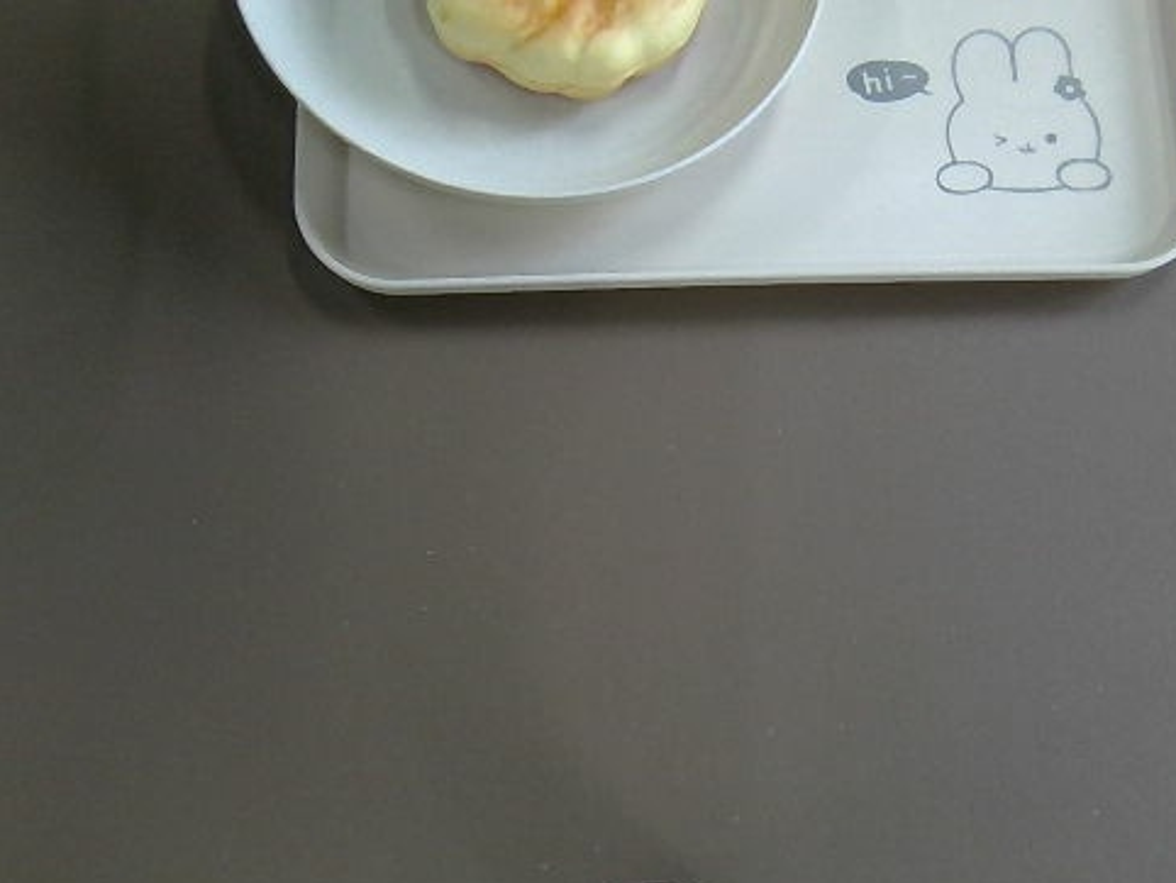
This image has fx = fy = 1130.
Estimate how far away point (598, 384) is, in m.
0.38
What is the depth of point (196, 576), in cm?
36.4
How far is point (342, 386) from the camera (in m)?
0.38
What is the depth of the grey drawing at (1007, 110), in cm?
39.3
